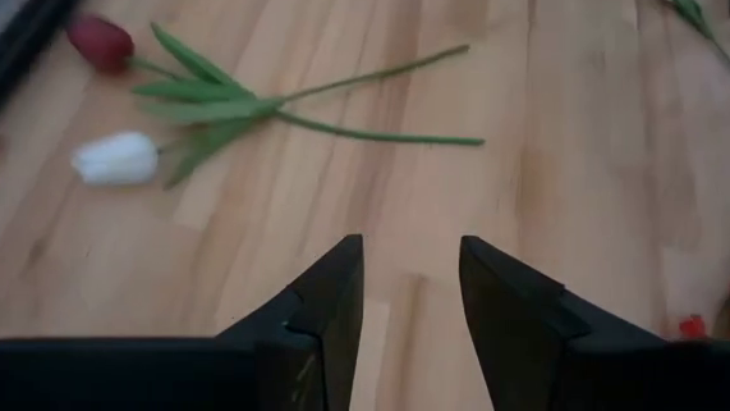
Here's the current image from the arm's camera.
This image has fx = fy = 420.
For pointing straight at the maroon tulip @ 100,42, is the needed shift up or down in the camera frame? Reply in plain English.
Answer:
Up from the camera's view.
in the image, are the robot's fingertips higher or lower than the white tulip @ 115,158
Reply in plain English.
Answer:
In the image, the robot's fingertips appear lower than the white tulip @ 115,158.
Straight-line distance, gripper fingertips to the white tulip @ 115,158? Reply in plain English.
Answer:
It's 0.236 m.
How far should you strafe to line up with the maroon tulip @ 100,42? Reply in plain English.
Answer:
I'd say 0.210 m left.
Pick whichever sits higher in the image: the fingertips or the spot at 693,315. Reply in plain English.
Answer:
In the image, the fingertips appear higher than the spot at 693,315.
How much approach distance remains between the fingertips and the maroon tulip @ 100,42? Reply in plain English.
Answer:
Something like 0.211 m.
